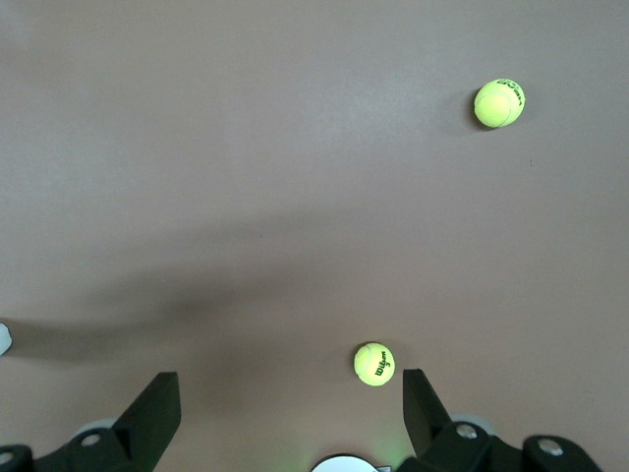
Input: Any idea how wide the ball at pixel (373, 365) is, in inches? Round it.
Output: 3 in
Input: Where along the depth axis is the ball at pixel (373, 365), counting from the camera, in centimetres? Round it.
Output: 61 cm
